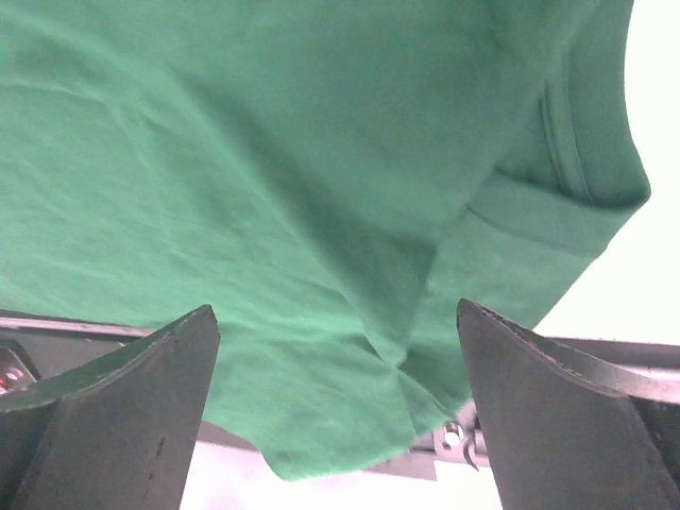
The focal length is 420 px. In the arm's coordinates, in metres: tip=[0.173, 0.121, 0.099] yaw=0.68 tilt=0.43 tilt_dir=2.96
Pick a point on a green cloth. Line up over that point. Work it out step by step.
Green cloth: pixel (326, 170)
Where the gripper would land: (386, 208)
Offset right in the picture ~ -0.033 m
Offset up in the picture ~ 0.019 m
Picture right, in the arm's axes = (cos(yaw), sin(yaw)) = (cos(0.68), sin(0.68)) = (0.778, 0.629)
Picture up, in the arm's axes = (-sin(yaw), cos(yaw)) = (-0.629, 0.778)
Move = offset right * picture right + offset up * picture up = -0.033 * (0.778, 0.629) + 0.019 * (-0.629, 0.778) = (-0.038, -0.006) m
New position = tip + move = (0.173, 0.121) + (-0.038, -0.006) = (0.135, 0.115) m
Length of the move = sqrt((-0.038)**2 + (-0.006)**2) = 0.038 m
Lined up before moving (within 0.02 m)? 0.038 >= 0.02, so no
